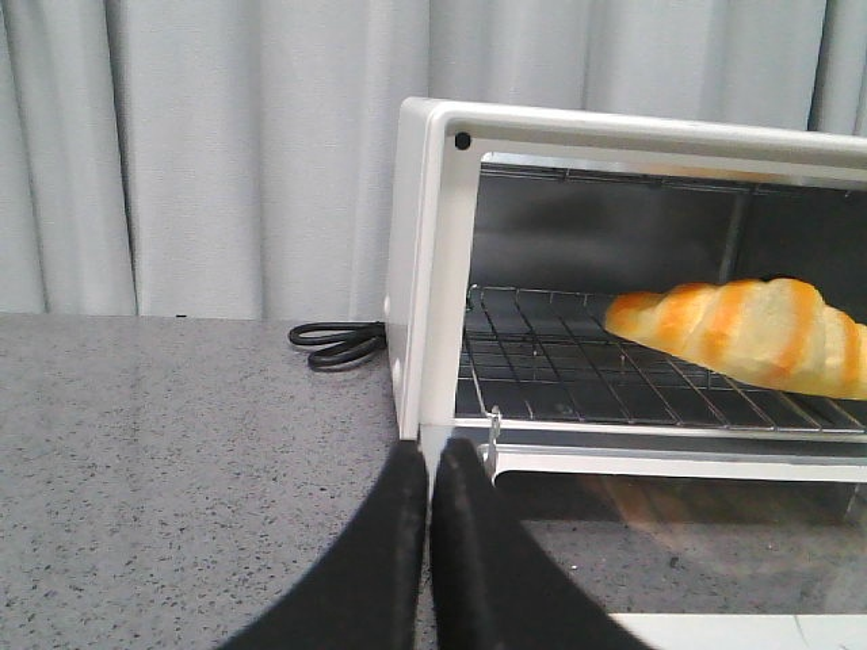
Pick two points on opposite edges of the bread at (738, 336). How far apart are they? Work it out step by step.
Physical size ≈ 5.3 cm
Edges: (733, 376), (746, 281)
Size in pixels = sqrt((746 - 733)^2 + (376 - 281)^2) = 96 px
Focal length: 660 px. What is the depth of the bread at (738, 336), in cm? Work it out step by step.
Depth = focal length * physical size / size in pixels = 660 * 5.3 / 96 = 36.4 cm
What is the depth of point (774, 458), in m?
0.366
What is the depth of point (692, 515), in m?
0.375
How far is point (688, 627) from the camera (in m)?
0.247
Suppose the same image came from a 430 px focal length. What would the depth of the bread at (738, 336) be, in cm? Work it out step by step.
Depth = focal length * physical size / size in pixels = 430 * 5.3 / 96 = 23.7 cm
